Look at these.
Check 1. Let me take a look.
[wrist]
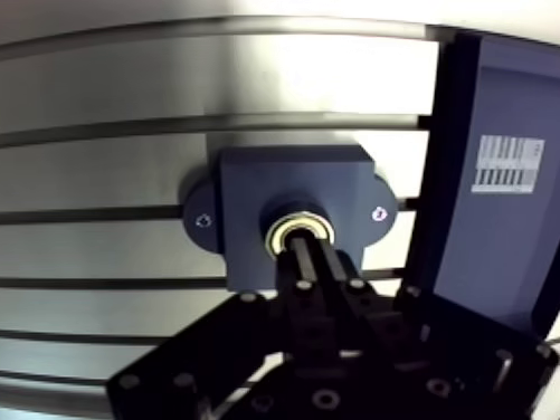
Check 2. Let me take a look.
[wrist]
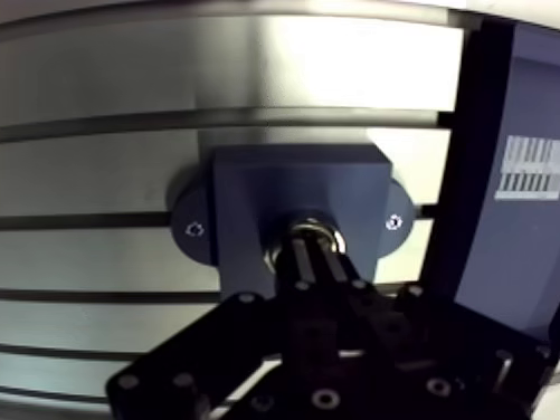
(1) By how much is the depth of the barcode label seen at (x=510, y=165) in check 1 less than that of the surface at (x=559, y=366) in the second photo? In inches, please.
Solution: 3.2
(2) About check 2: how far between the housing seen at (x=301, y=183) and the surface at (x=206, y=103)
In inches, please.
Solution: 2.1
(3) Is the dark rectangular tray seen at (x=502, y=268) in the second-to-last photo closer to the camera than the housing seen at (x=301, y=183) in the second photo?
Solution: No.
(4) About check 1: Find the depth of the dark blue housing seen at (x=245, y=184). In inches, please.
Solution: 8.0
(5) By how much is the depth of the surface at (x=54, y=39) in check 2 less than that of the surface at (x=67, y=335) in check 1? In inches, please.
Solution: 4.6
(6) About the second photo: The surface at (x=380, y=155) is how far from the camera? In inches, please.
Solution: 7.2
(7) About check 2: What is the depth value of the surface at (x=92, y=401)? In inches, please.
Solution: 10.7
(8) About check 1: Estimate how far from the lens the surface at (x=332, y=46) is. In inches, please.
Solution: 7.9
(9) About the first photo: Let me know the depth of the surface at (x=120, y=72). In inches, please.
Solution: 7.6
